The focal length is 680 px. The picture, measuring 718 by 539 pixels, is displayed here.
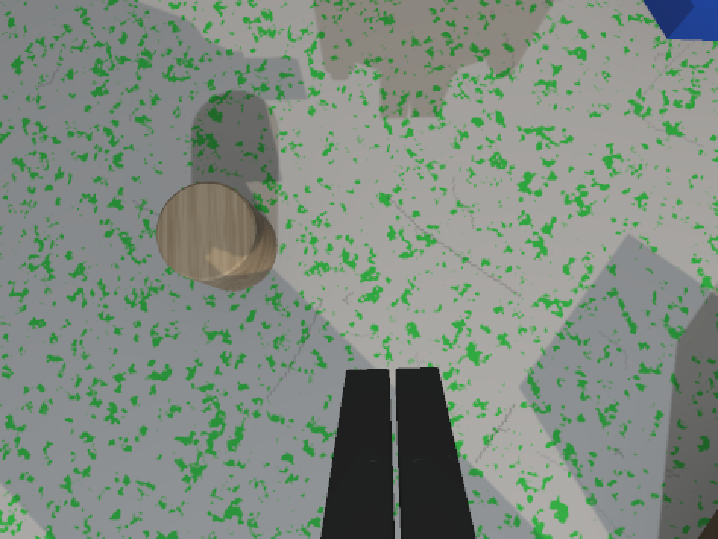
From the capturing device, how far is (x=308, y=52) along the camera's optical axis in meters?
0.211

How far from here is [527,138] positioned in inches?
8.01

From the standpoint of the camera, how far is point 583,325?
0.642 ft

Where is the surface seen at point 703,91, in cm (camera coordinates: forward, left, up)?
(20.1, -10.4, 5.4)

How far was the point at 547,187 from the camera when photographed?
0.660ft

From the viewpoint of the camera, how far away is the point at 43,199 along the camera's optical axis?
211 mm

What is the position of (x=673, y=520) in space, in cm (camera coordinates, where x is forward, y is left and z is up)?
(18.8, -8.6, -6.8)

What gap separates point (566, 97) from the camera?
204mm

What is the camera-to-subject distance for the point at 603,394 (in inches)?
7.60

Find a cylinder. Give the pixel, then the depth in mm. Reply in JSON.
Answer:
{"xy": [216, 237], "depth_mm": 174}

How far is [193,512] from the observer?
0.647ft
